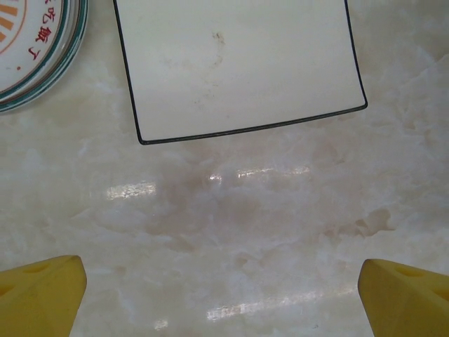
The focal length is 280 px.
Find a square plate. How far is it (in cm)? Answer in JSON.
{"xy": [217, 67], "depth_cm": 27.0}
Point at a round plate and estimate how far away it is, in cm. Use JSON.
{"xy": [31, 24], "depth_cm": 22.4}
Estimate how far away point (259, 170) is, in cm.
27.9
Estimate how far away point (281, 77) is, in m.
0.276
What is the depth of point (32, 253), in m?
0.264
